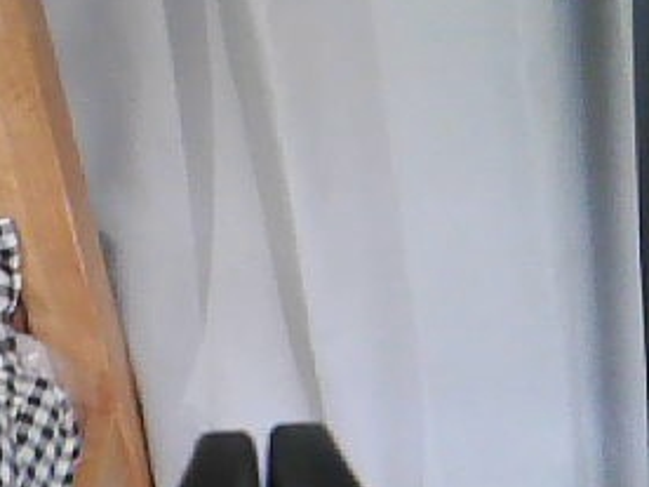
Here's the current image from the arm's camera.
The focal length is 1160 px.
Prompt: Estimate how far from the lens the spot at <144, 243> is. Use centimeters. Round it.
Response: ~102 cm

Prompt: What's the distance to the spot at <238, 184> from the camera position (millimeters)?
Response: ~999 mm

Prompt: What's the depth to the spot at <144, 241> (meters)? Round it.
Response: ~1.02 m

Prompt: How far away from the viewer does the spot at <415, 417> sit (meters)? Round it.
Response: ~1.08 m

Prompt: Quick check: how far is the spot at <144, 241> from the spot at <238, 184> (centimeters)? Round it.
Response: ~10 cm

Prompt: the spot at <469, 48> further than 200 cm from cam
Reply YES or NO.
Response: NO

